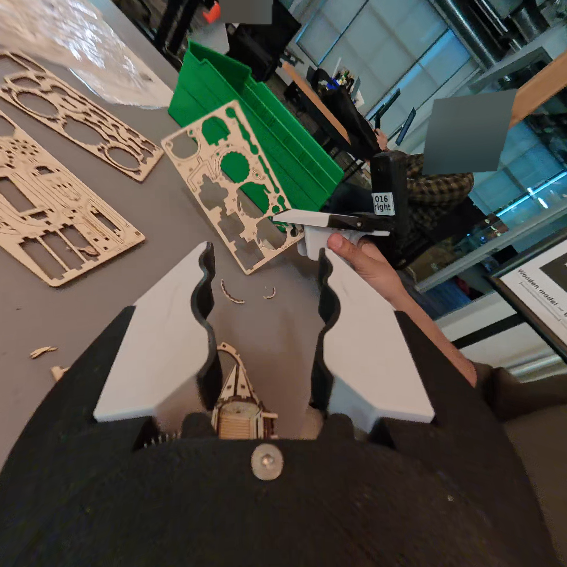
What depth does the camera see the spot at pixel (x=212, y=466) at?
Looks like 5 cm.
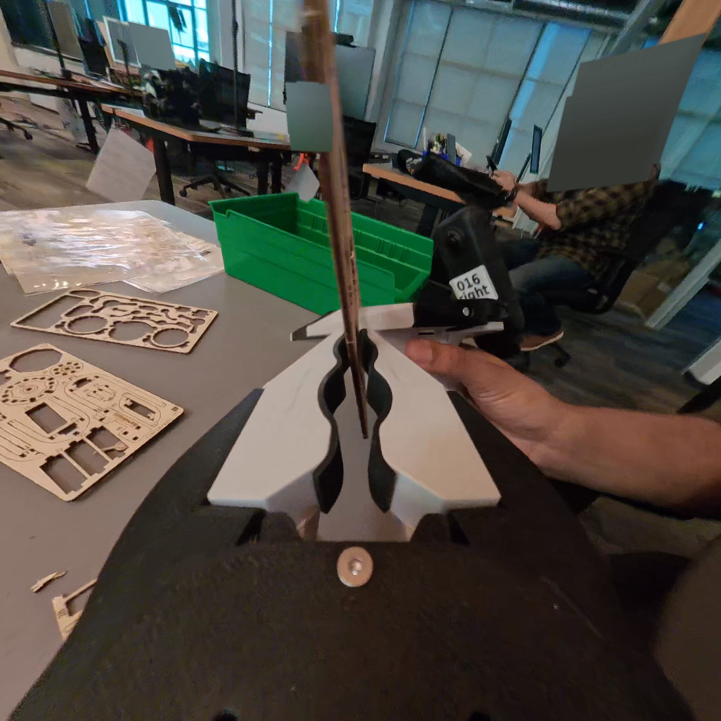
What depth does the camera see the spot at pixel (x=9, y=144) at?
Looks like 312 cm.
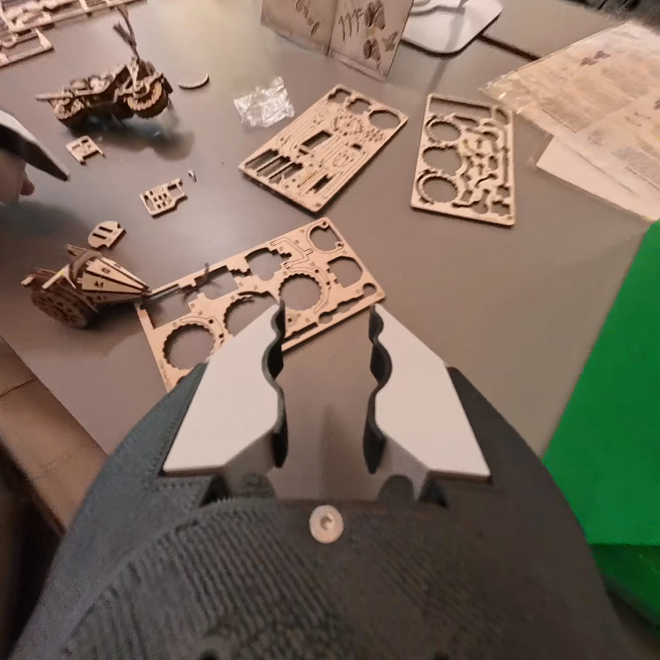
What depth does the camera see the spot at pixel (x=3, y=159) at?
Looks like 19 cm.
